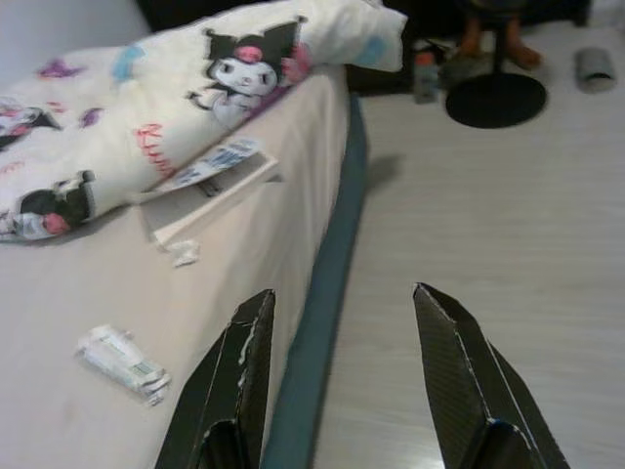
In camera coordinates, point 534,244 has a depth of 950mm.
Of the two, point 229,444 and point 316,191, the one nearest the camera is point 229,444.
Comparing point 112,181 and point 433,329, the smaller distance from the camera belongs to point 433,329.
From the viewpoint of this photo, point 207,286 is 478mm away.
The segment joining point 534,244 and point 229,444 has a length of 1033mm.
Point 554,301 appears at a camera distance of 853mm.
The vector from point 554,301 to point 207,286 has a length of 748mm.
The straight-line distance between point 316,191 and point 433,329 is 603mm.
